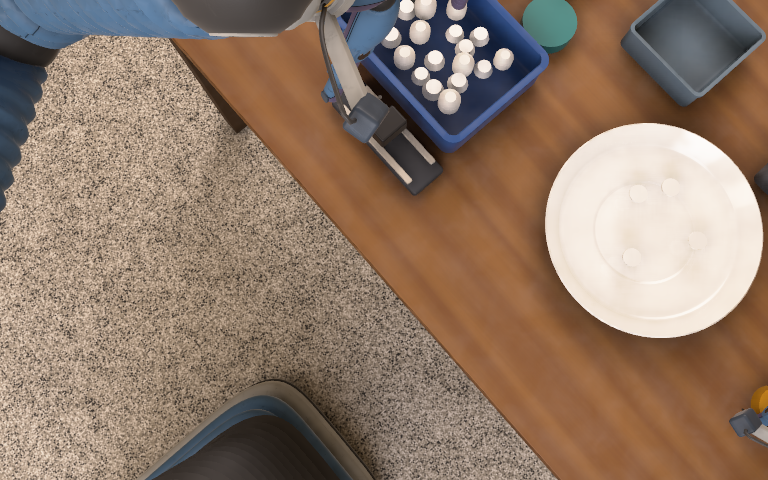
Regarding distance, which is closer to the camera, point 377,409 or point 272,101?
point 272,101

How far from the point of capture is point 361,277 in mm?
1595

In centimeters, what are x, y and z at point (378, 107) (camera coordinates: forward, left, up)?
(38.5, 0.3, 7.7)

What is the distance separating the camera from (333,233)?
1.611m

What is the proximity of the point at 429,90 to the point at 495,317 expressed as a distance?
11.28 inches

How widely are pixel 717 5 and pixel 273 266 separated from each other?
1087mm

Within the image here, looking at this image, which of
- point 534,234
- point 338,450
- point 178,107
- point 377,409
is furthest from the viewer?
point 178,107

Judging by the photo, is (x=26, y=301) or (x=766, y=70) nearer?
(x=766, y=70)

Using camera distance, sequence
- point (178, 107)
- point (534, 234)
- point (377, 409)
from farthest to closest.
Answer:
point (178, 107)
point (377, 409)
point (534, 234)

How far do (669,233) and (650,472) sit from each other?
0.287 meters

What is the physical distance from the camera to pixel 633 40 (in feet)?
2.717

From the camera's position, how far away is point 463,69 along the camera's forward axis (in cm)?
79.3

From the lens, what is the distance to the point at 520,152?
2.749ft

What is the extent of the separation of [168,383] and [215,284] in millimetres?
254

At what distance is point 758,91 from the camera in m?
0.852

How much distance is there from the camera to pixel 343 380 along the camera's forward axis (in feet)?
5.108

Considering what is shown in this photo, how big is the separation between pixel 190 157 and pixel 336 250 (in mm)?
432

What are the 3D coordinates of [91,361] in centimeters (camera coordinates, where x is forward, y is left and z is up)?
(156.1, 69.0, -28.7)

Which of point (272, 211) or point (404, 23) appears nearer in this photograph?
point (404, 23)

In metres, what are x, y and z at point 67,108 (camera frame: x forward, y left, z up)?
(1.656, 0.793, 0.329)

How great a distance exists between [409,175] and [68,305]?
1121 millimetres

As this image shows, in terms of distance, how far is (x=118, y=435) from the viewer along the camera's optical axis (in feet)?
5.036

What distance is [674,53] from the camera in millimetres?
854
